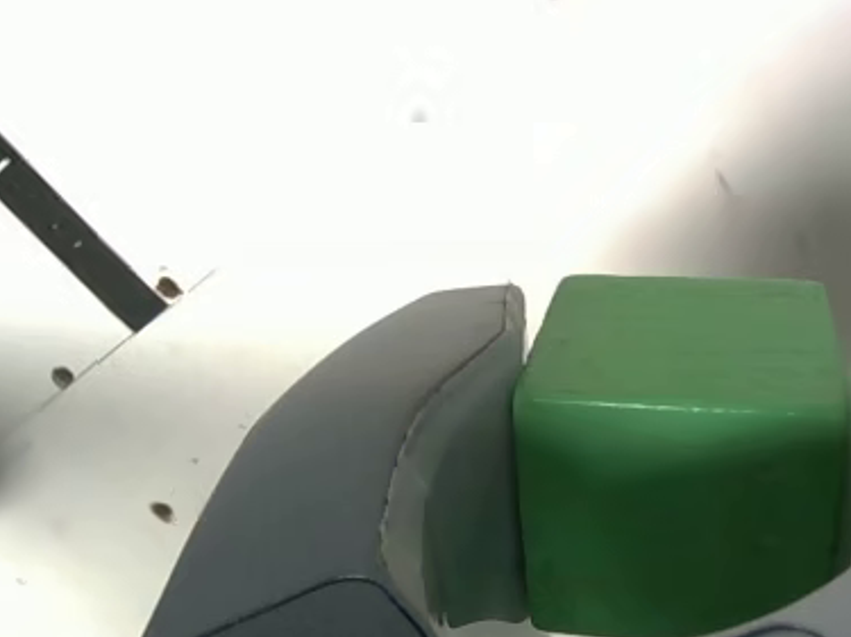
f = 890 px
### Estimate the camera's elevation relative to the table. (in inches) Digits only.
10.4

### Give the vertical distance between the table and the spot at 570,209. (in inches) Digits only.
0.0

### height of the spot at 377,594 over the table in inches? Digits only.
8.3

